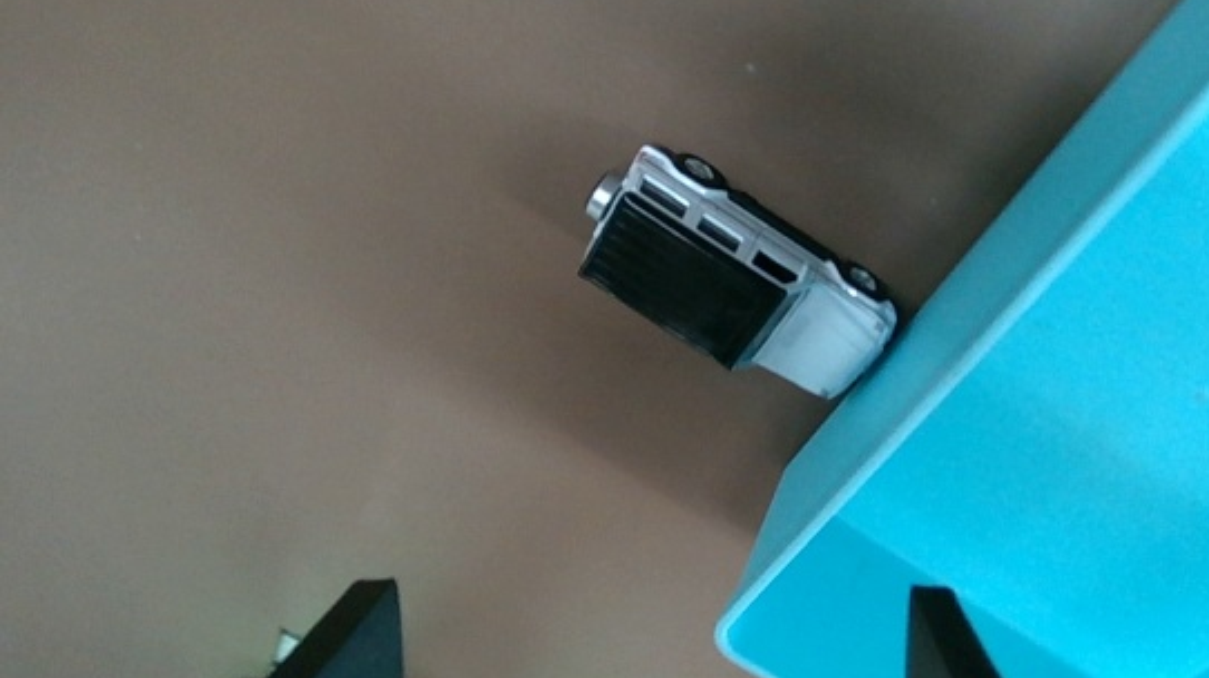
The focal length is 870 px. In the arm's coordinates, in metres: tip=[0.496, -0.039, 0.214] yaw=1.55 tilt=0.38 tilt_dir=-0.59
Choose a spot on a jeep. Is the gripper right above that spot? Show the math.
Jeep: at (739, 273)
Spot straight below the gripper: (788, 246)
Error right in the image ~ -0.015 m
Error up in the image ~ -0.003 m
Image right, in the arm's axes = (cos(yaw), sin(yaw)) = (cos(1.55), sin(1.55)) = (0.021, 1.000)
Image up, in the arm's axes = (-sin(yaw), cos(yaw)) = (-1.000, 0.021)
Move = error right * image right + error up * image up = -0.015 * (0.021, 1.000) + (-0.003) * (-1.000, 0.021) = (0.003, -0.015) m
New position = tip + move = (0.496, -0.039) + (0.003, -0.015) = (0.499, -0.054) m
Length of the move = sqrt(0.003**2 + (-0.015)**2) = 0.015 m
Lined up (within 0.02 m)? 0.015 < 0.02, so yes
